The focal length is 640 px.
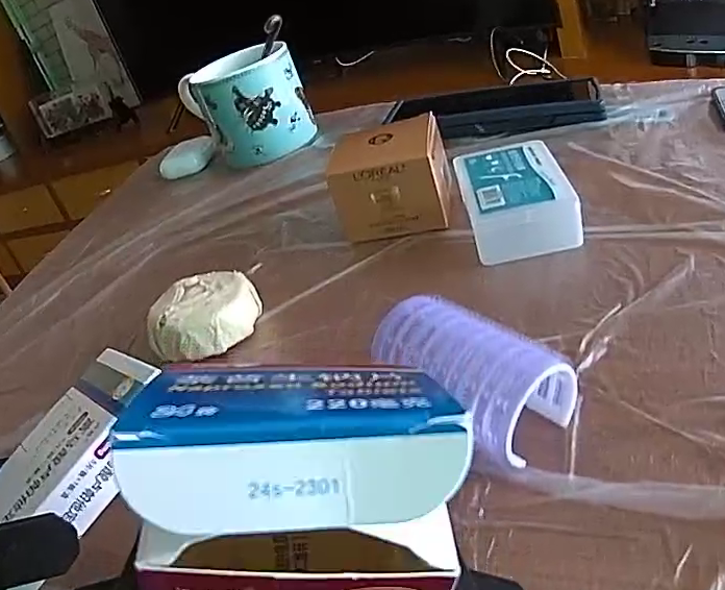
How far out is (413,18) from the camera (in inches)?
57.11

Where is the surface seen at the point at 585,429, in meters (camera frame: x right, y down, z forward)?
(0.080, 0.046, 0.214)

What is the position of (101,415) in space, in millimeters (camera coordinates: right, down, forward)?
(-75, 34, 171)

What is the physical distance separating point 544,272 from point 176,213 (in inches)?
11.31

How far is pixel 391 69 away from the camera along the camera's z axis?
5.187 ft

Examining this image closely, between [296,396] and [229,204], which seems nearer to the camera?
[296,396]

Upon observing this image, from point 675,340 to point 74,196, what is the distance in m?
2.05

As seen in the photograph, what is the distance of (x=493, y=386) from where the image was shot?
0.662ft

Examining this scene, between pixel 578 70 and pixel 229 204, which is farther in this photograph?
pixel 578 70

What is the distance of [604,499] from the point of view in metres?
0.19

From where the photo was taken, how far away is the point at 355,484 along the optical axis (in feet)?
0.26

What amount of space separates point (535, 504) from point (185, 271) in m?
0.27

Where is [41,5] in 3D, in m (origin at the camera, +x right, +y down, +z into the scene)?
(-1.204, -1.175, 2.101)

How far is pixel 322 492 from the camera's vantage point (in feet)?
0.26

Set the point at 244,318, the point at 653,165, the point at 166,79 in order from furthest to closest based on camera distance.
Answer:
the point at 166,79 > the point at 653,165 > the point at 244,318

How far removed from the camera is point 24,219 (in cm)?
212.3

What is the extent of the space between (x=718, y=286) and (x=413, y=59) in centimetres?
147.6

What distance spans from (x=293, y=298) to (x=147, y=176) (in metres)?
0.32

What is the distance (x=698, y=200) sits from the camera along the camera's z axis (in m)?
0.30

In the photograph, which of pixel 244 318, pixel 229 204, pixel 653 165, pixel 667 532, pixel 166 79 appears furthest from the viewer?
pixel 166 79

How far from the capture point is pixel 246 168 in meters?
0.50

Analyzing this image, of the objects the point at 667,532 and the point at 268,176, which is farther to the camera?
the point at 268,176

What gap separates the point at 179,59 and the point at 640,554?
5.858 ft
